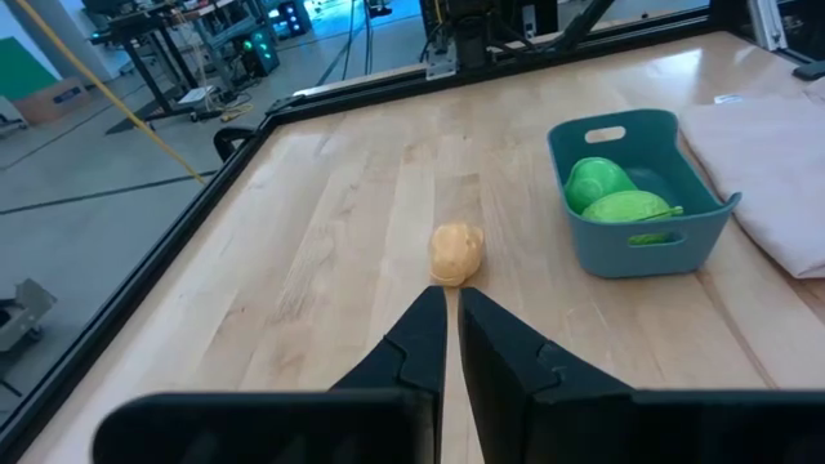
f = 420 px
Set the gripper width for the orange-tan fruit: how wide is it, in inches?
1.6
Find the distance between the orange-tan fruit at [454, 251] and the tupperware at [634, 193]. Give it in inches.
5.3
